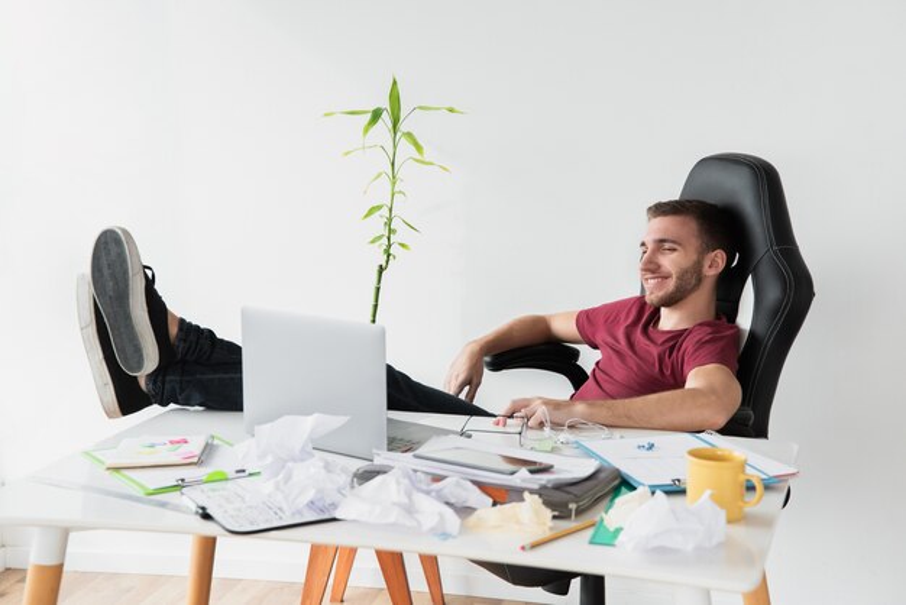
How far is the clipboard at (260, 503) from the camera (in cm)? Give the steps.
Edge pixels: (205, 518), (335, 499)
Physical size across the line of sight ≈ 17.2 cm
Size in the image = √((335 − 205)² + (518 − 499)²) = 131 px
Focal length ≈ 970 px
Depth = focal length × physical size / size in the image = 970 × 17.2 / 131 = 127.4 cm
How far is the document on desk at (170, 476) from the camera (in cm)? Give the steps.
Edge pixels: (92, 462), (234, 445)
Physical size across the line of sight ≈ 21.2 cm
Size in the image = √((234 − 92)² + (462 − 445)²) = 143 px
Depth = focal length × physical size / size in the image = 970 × 21.2 / 143 = 143.8 cm
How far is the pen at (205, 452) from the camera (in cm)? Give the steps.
Edge pixels: (211, 436), (199, 464)
Physical size across the line of sight ≈ 4.9 cm
Size in the image = √((211 − 199)² + (464 − 436)²) = 30 px
Depth = focal length × physical size / size in the image = 970 × 4.9 / 30 = 158.4 cm
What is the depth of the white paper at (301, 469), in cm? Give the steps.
Edge pixels: (245, 464), (342, 464)
Physical size across the line of sight ≈ 13.8 cm
Size in the image = 342 − 245 = 97 px
Depth = focal length × physical size / size in the image = 970 × 13.8 / 97 = 138.0 cm
